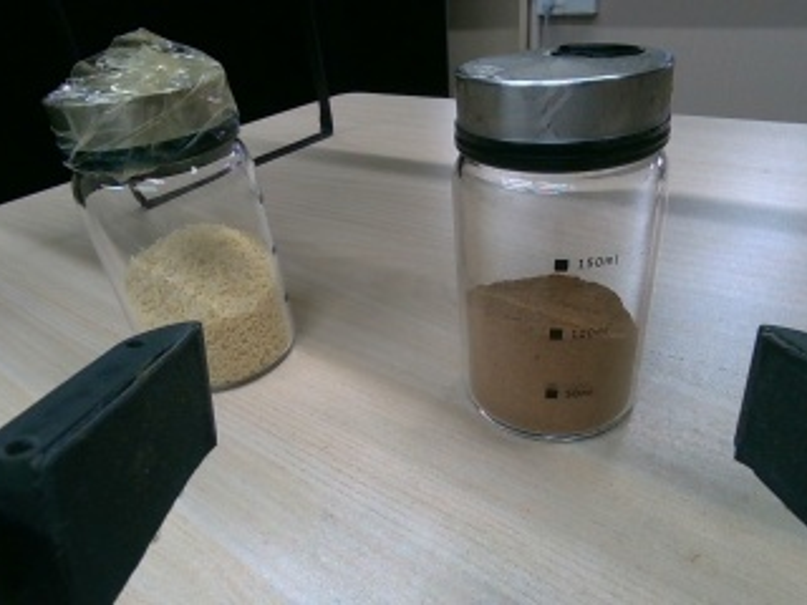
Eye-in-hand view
(1) Sweeping your eyes across the image from left to right, which do you reach first, the silver lid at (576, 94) or the salt jar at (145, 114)?
Solution: the salt jar
(2) If this camera image were flipped horizontally twice, which side of the silver lid would the salt jar be on: left or right?
Solution: left
